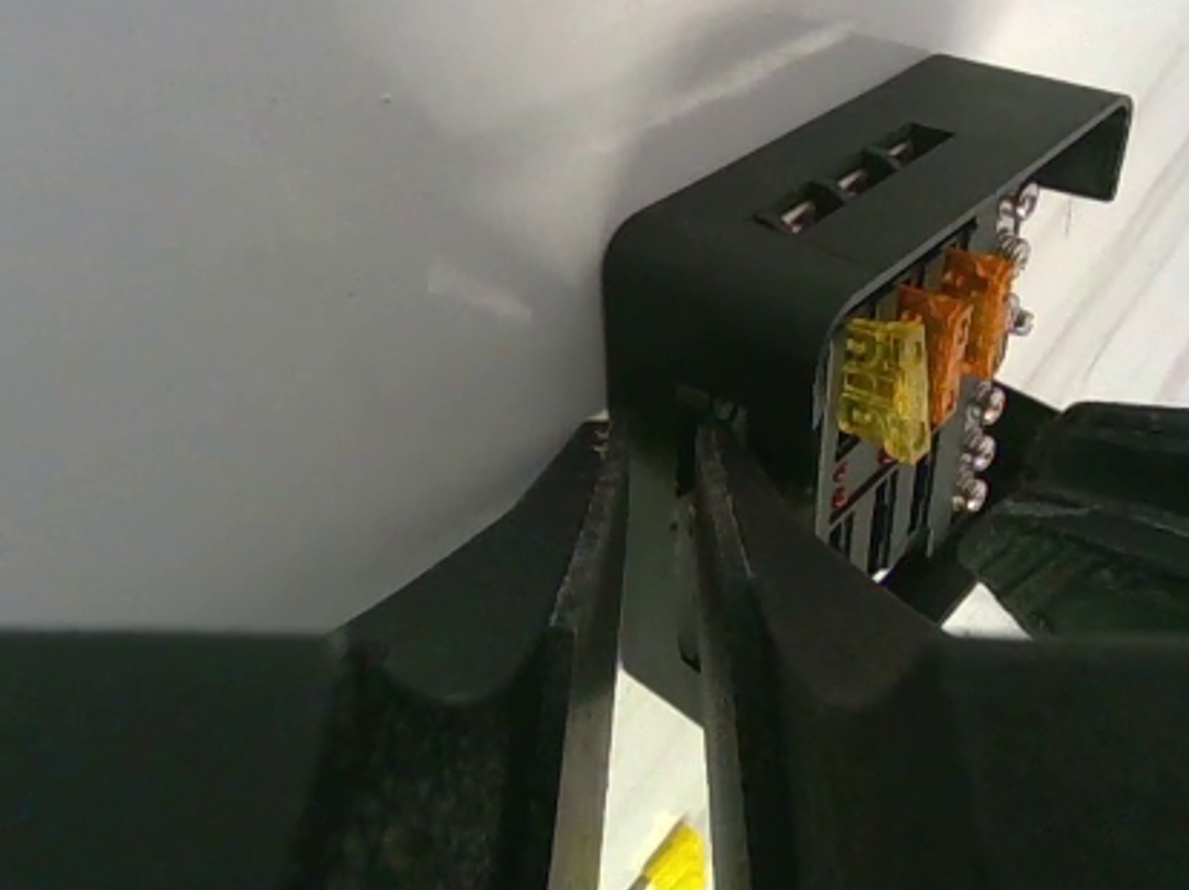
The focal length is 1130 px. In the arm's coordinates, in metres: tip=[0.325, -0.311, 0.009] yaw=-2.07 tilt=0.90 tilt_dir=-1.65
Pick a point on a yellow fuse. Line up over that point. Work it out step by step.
Yellow fuse: pixel (883, 406)
Where the gripper would land: (611, 432)
Offset right in the image ≈ 0.020 m
Offset up in the image ≈ 0.007 m
Image right, in the arm's axes = (cos(yaw), sin(yaw)) = (cos(-2.07), sin(-2.07)) = (-0.479, -0.878)
Image up, in the arm's axes = (-sin(yaw), cos(yaw)) = (0.878, -0.479)
Move = offset right * image right + offset up * image up = 0.020 * (-0.479, -0.878) + 0.007 * (0.878, -0.479) = (-0.003, -0.021) m
Goal = tip + move = (0.325, -0.311) + (-0.003, -0.021) = (0.322, -0.332) m
Length of the move = sqrt((-0.003)^2 + (-0.021)^2) = 0.021 m
Lined up already (within 0.02 m)? 0.021 >= 0.02, so no
